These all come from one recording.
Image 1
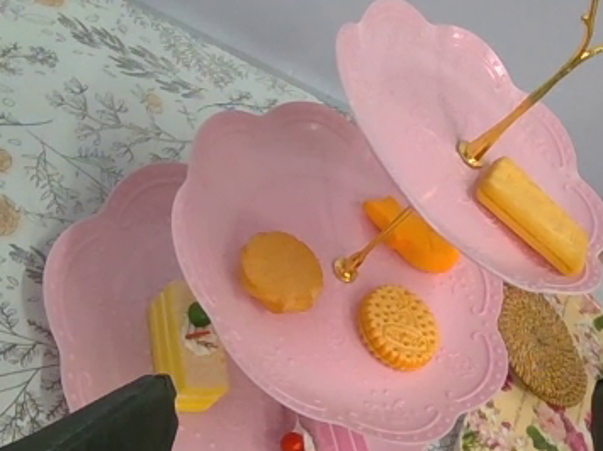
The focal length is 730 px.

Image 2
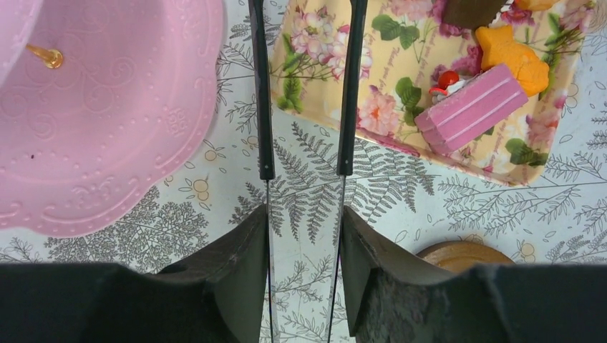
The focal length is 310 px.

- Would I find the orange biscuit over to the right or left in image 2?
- right
